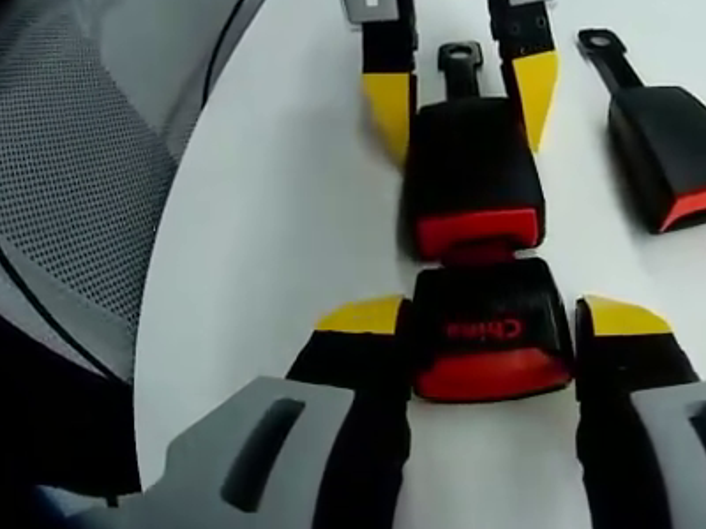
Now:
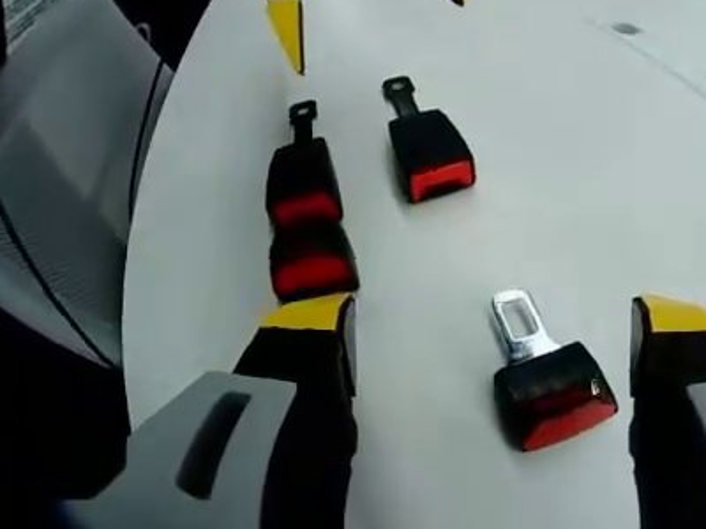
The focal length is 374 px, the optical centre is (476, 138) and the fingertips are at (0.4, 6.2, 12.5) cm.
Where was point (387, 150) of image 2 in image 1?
[606, 128]
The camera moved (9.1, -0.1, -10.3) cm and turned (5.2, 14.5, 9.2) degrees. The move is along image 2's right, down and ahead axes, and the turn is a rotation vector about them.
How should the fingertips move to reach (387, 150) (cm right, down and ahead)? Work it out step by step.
Same point in image 1: (606, 128)
Lens distortion: small
Without the rotation = (606, 128) rotated by (-5.2, -14.5, -9.2) degrees = (506, 149)
Disparity in x = 506 - 387 = 119 px
Pixels from centre = 506 - 476 = 30 px
Depth = (focal length * move right - pixels from centre * move ahead) / disparity = (374 * 9.1 - 30 * (-10.3)) / 119 = (3403.4 - (-309)) / 119 = 3712.4 / 119 = 31.2 cm
Right of the camera: about -7.6 cm
Down from the camera: about 1.0 cm
From the fingertips = (right, down, depth) - fingertips = (-7.6, 1.0, 31.2) - (0.4, 6.2, 12.5) = (-8.0, -5.2, 18.7) cm
If I closed now, would that point be between the fingertips? no
